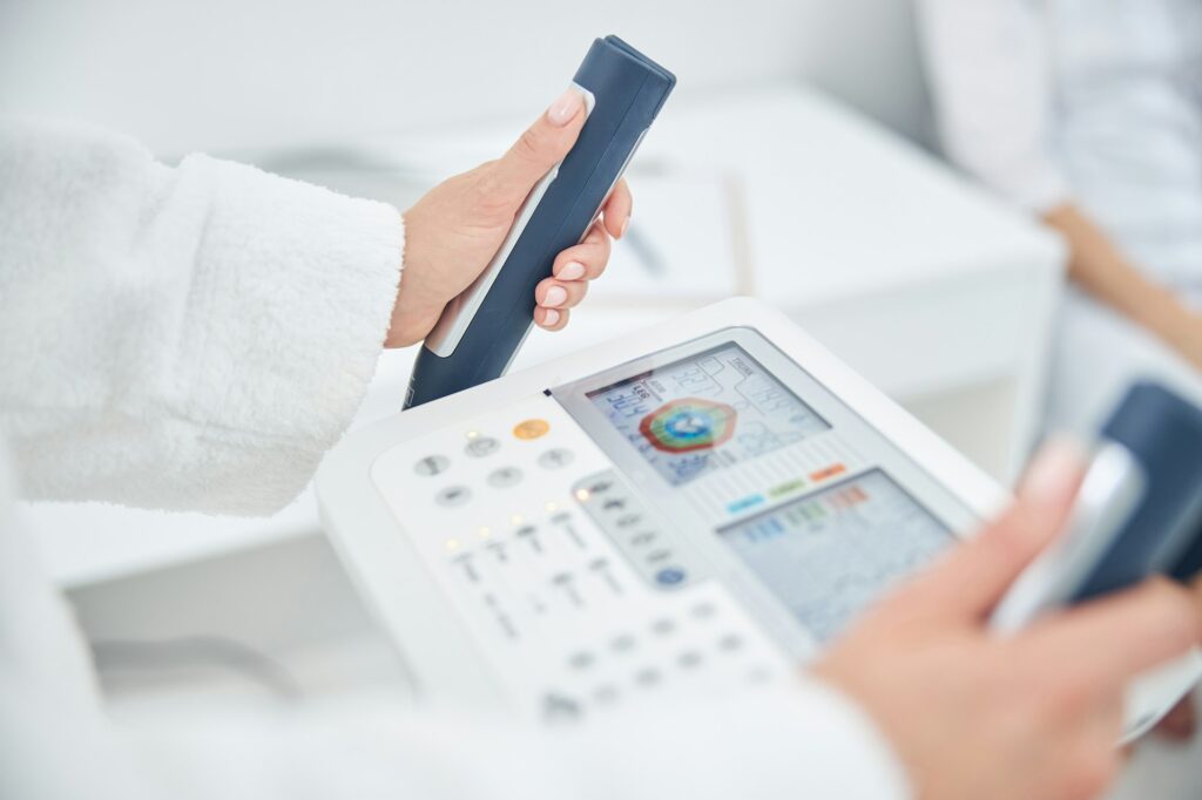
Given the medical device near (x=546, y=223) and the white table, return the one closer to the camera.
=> The medical device.
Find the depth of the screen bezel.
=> 0.618m.
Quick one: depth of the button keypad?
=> 0.604m.
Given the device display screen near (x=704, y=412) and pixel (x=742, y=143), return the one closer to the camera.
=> The device display screen near (x=704, y=412).
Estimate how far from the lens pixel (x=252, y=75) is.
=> 1.314m.
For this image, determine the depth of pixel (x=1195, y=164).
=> 1.337m.
